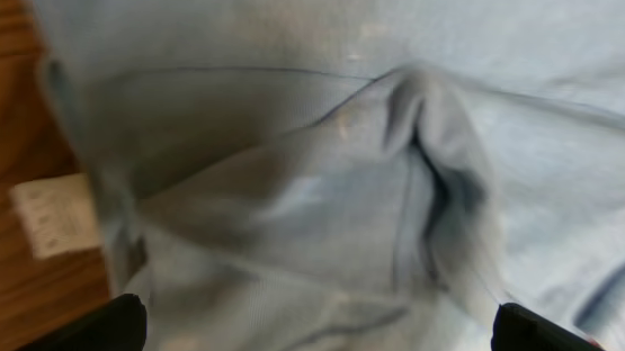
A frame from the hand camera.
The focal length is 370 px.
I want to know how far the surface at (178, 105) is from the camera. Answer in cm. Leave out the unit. 11.5
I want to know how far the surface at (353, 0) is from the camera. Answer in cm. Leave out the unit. 11.8
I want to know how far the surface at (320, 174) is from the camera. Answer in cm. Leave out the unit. 11.1
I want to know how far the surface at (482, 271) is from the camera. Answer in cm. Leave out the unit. 10.9
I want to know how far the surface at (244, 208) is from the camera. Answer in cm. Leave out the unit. 10.9
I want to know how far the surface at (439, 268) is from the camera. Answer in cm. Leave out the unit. 11.1
